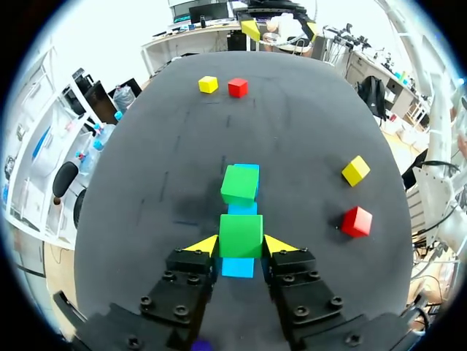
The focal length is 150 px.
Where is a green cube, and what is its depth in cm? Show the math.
Location: (240, 232)
Edges: (218, 236), (263, 237)
Apparent size = √((263 - 218)² + (237 - 236)²) = 45 px
Actual size ≈ 3.2 cm
Depth = focal length × actual size / apparent size = 150 × 3.2 / 45 = 10.7 cm
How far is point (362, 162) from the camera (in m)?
0.18
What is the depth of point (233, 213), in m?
0.16
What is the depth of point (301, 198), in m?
0.19
